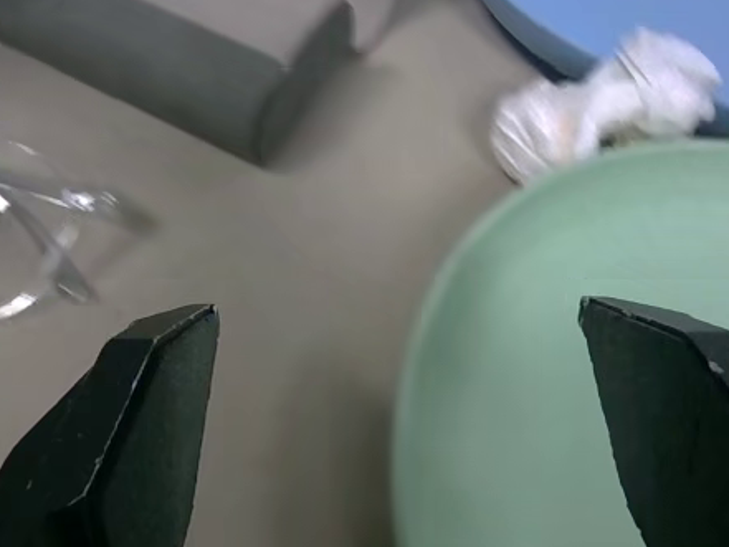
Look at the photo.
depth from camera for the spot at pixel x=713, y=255 The spot at pixel x=713, y=255 sits about 18.4 cm away.
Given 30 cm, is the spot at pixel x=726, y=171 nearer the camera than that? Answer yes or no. Yes.
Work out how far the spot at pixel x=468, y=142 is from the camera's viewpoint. Close to 20.0 cm.
